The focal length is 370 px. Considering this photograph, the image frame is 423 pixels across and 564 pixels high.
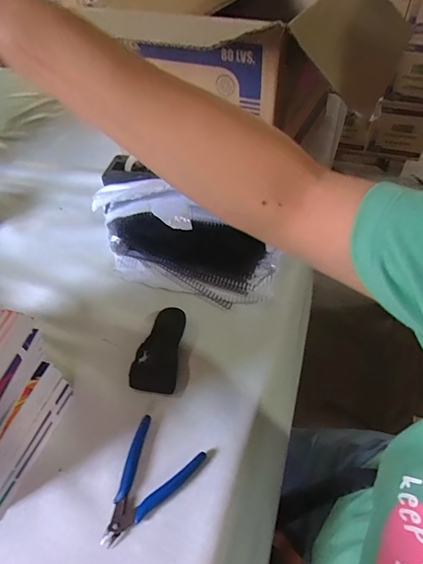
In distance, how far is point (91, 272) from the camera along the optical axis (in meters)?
0.607

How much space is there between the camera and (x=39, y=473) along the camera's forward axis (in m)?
0.410

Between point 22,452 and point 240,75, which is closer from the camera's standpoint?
point 22,452

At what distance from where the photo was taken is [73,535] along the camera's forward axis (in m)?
0.371

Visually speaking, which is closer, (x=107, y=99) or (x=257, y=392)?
(x=107, y=99)

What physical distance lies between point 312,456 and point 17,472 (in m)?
0.393

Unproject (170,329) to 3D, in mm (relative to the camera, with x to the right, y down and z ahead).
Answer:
(-56, 65, 506)

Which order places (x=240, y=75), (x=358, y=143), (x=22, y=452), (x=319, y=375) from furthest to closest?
(x=358, y=143) → (x=319, y=375) → (x=240, y=75) → (x=22, y=452)

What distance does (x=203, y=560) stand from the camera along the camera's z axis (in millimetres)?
348

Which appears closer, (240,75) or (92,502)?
(92,502)

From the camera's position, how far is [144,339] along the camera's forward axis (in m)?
0.491

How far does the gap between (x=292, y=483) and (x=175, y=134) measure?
50.2 cm

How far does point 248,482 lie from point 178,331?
20.3cm

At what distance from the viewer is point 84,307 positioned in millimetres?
579

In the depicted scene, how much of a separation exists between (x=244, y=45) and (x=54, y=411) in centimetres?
54.1

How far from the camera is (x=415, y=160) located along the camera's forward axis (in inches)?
82.09

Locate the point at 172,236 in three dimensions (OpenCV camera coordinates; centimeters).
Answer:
(-6.2, -7.2, 59.1)

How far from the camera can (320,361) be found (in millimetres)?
1143

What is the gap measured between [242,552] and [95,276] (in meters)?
0.422

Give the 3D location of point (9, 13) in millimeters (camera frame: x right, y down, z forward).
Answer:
(-107, -142, 195)

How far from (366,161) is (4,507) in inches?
90.18

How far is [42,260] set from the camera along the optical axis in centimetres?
64.1

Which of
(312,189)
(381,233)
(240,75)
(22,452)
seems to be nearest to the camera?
(381,233)
